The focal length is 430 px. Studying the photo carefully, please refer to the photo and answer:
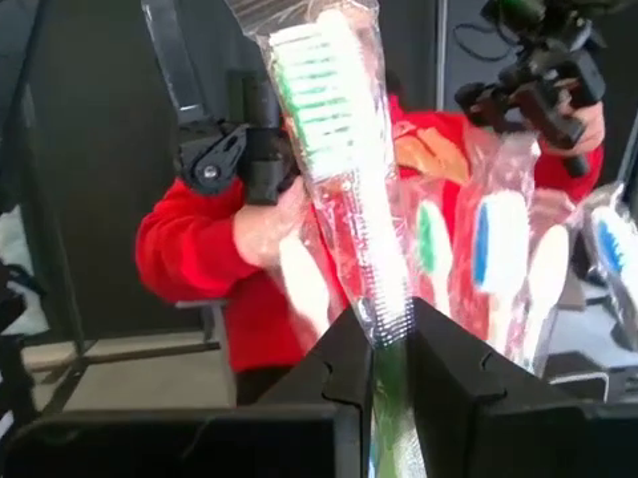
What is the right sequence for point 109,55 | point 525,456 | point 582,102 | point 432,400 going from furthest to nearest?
point 109,55, point 582,102, point 432,400, point 525,456

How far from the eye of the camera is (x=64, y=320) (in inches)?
74.58

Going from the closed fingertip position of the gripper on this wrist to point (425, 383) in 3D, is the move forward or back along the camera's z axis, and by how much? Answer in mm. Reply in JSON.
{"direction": "back", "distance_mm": 28}

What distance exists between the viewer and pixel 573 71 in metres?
0.427

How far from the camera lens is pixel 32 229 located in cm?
178.0

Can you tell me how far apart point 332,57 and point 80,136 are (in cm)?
183.5

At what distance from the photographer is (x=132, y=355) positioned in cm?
180.6

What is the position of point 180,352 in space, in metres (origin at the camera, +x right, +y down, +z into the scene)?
(-0.566, 0.468, 1.813)

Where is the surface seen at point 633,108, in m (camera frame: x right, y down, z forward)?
(1.625, -0.677, 2.086)

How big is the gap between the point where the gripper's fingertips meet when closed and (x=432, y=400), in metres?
0.034

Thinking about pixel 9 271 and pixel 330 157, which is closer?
pixel 330 157

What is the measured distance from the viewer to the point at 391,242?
90mm

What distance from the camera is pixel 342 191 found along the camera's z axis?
0.293ft

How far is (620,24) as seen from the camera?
2.062 meters

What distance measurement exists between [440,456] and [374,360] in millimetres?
20

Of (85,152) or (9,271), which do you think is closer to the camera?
(9,271)

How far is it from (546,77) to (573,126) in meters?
0.060

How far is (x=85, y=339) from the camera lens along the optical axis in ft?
6.283

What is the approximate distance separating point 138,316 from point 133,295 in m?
0.099

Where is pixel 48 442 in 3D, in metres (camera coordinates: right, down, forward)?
(-0.022, 0.017, 0.036)

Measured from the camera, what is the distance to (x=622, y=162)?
2.172 metres

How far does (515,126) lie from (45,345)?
2062 millimetres

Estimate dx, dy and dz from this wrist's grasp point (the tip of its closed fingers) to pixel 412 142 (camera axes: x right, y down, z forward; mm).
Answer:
(128, -169, 554)

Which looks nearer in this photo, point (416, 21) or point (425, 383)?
point (425, 383)

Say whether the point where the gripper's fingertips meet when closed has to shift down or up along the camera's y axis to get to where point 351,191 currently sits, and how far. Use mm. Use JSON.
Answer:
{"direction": "up", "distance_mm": 28}

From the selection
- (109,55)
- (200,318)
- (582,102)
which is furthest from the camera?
(200,318)

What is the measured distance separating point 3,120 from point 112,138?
54.28 inches
